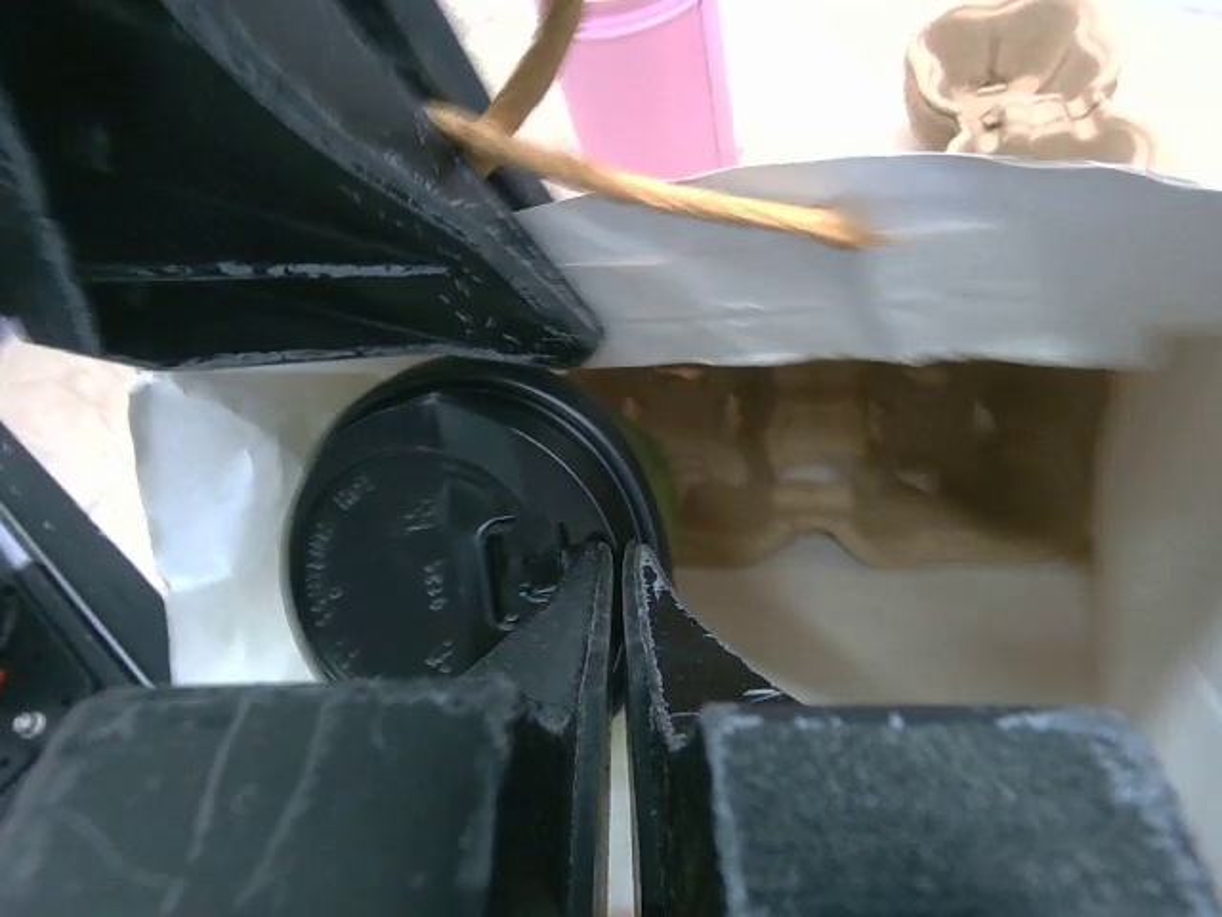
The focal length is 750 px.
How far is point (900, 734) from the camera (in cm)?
3.2
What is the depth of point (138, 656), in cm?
42.9
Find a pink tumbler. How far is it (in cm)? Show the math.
Location: (642, 77)
Opposite edges: (565, 98), (726, 77)
Apparent span = √((726 − 565)² + (98 − 77)²) = 162 px
Actual span ≈ 9.6 cm
Depth = focal length × actual span / apparent span = 750 × 9.6 / 162 = 44.4 cm
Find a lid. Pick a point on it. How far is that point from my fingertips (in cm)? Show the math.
Where the fingertips would meet: at (619, 560), depth ≈ 14.9 cm
Lid: at (447, 497), depth ≈ 15.1 cm
Forward = object depth − fingertip depth = 15.1 − 14.9 = 0.2 cm
Right of the fingertips ≈ -3.5 cm
Down from the fingertips ≈ -1.2 cm
Distance = √(forward² + right² + down²) = √(0.2² + (-3.5)² + (-1.2)²) = 3.7 cm
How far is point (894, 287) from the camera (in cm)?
10.6
